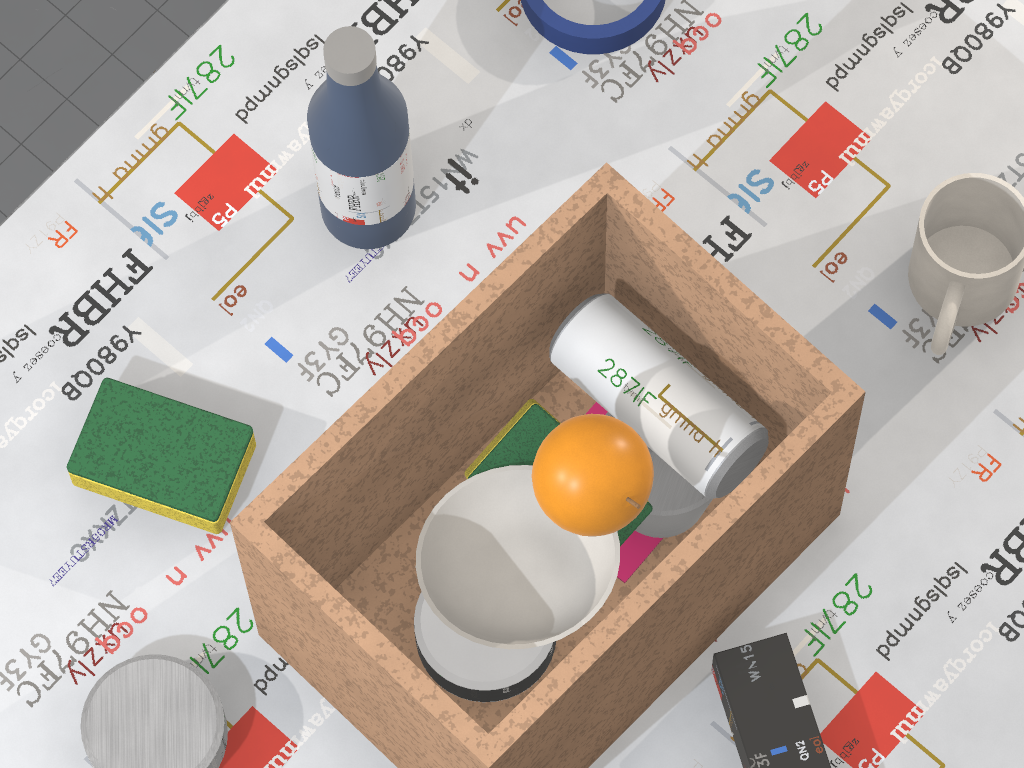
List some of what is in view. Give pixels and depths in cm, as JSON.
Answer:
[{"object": "bowl", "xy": [510, 564], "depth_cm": 226.7}, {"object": "bottle", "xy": [361, 145], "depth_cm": 233.2}]

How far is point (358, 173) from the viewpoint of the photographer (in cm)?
235.9

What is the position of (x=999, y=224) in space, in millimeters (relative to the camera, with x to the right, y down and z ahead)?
(302, -99, 2445)

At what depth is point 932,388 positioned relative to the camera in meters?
2.436

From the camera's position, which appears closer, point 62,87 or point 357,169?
point 357,169

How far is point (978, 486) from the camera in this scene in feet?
7.918

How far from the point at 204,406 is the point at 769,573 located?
365mm

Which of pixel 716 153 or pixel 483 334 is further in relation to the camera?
pixel 716 153

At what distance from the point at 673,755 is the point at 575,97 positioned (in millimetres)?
433

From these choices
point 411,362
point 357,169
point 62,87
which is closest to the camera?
point 411,362

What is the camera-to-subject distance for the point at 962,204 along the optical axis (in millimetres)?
2435

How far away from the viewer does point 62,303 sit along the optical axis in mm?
2462

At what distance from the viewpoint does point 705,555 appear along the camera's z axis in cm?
217.8

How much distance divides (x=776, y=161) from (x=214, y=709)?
0.501 meters

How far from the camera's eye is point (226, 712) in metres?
2.371

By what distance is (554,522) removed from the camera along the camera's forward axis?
7.306ft

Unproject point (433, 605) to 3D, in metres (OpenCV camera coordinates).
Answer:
(-0.044, 0.125, 2.236)

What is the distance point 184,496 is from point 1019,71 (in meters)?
0.597
